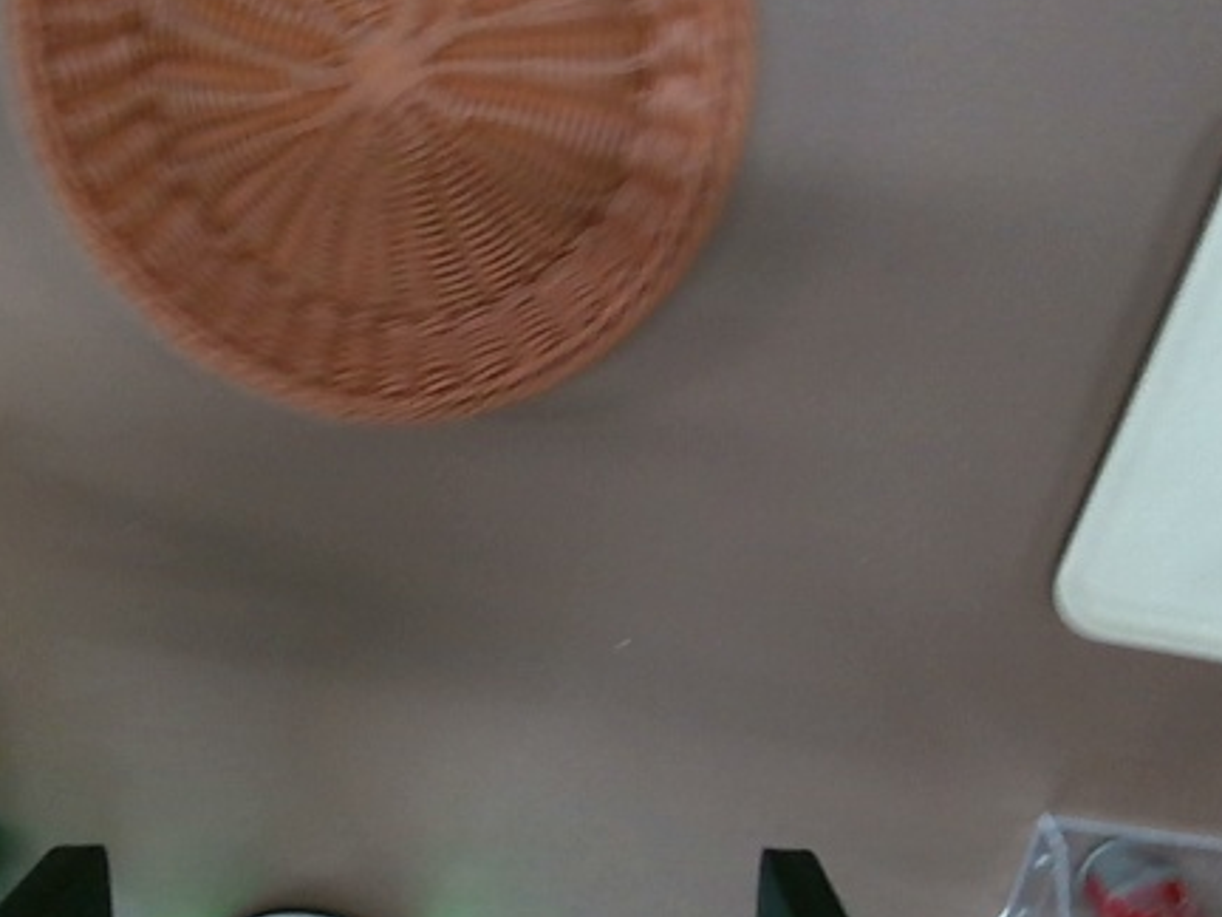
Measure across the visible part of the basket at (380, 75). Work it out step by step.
Actual span: about 28.9 cm
Edges: (26, 120), (745, 120)
Span in pixels = 745 - 26 = 719 px
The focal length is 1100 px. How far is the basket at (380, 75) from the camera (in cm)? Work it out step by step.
Depth = focal length * actual span / span in pixels = 1100 * 28.9 / 719 = 44.2 cm
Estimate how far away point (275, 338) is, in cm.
49.9
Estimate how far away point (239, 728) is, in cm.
65.8
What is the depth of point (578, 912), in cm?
69.9
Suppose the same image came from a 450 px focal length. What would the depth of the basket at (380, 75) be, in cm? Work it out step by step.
Depth = focal length * actual span / span in pixels = 450 * 28.9 / 719 = 18.1 cm
